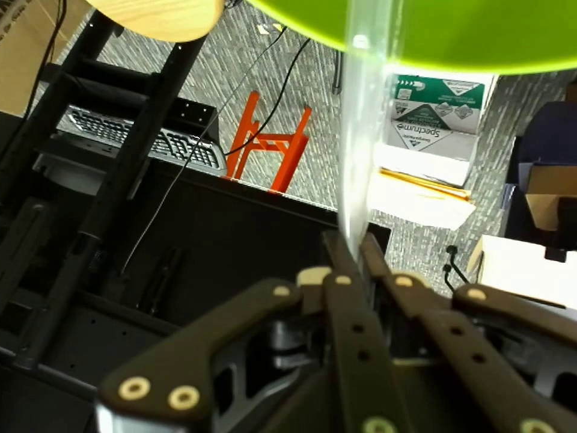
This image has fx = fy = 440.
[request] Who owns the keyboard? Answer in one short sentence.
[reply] I can't tell from the photo who owns it.
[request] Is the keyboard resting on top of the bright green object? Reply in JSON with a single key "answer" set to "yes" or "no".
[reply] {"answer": "no"}
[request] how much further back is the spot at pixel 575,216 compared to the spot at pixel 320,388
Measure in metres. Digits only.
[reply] 1.29
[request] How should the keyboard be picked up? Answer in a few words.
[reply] By its edges, without pressing keys.
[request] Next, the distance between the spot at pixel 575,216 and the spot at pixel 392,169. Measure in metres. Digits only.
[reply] 0.57
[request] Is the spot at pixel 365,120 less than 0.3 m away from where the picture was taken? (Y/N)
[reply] Y
